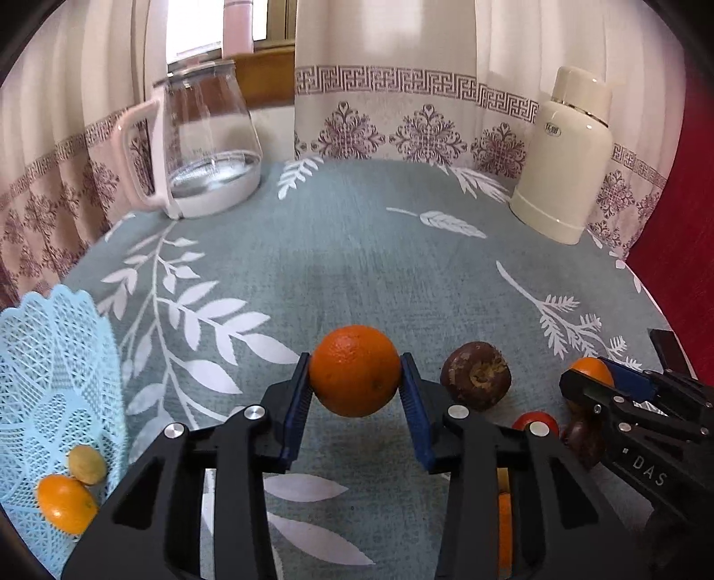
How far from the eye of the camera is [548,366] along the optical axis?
15.8 cm

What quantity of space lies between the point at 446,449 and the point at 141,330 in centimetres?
21.5

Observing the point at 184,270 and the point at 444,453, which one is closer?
the point at 444,453

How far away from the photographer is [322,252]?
238mm

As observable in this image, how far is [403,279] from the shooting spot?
0.710 feet

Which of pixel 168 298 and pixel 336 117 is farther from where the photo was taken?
pixel 336 117

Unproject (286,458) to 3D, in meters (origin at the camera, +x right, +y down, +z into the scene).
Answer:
(-0.018, 0.045, 0.063)

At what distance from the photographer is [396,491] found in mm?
108

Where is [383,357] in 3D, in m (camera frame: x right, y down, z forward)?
(0.011, 0.025, 0.104)

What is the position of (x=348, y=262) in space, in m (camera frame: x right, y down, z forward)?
(-0.005, -0.025, 0.229)

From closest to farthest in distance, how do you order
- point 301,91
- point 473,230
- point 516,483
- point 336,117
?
1. point 516,483
2. point 473,230
3. point 301,91
4. point 336,117

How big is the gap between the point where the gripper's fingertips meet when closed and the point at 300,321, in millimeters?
67

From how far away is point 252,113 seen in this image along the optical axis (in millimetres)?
430

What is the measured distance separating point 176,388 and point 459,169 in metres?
0.489

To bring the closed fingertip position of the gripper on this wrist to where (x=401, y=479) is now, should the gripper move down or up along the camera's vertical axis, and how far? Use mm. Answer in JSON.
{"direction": "down", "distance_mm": 59}

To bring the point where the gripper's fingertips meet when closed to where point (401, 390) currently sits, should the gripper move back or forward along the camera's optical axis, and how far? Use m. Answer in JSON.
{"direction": "back", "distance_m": 0.025}

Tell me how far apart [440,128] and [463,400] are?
1.587 feet

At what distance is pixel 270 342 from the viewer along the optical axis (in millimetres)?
169

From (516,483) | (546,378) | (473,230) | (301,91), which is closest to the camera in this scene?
(516,483)

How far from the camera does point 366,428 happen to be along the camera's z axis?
0.133 metres

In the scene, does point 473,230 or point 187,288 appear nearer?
point 187,288

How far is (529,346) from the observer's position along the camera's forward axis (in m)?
0.171

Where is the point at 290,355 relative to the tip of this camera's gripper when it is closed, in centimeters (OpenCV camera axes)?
(-3.9, 0.5, 3.3)

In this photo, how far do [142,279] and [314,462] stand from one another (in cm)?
22.1

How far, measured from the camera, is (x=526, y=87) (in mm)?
355

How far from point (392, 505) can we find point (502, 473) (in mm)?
55

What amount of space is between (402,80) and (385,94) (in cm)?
4.4
